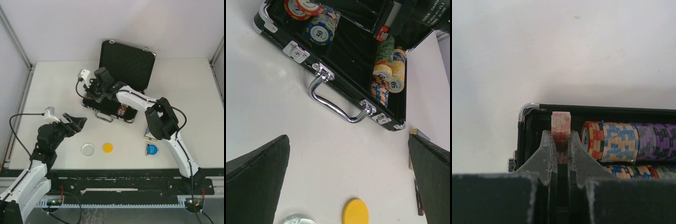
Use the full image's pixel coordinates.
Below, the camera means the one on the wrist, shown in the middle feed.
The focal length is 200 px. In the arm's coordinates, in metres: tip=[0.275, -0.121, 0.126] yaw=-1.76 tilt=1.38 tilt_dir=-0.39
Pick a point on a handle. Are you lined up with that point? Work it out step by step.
Handle: at (330, 105)
Going straight down, the gripper lands at: (272, 161)
Gap right in the picture ≈ 0.070 m
Gap up in the picture ≈ 0.091 m
Picture right, in the arm's axes = (cos(yaw), sin(yaw)) = (cos(-1.76), sin(-1.76)) = (-0.188, -0.982)
Picture up, in the arm's axes = (-sin(yaw), cos(yaw)) = (0.982, -0.188)
Move = gap right × picture right + gap up × picture up = 0.070 × (-0.188, -0.982) + 0.091 × (0.982, -0.188) = (0.076, -0.086) m
Target = tip + move = (0.275, -0.121) + (0.076, -0.086) = (0.351, -0.207) m
Length of the move = √(0.076² + (-0.086)²) = 0.115 m
Lined up (within 0.02 m)? 0.115 ≥ 0.02, so no
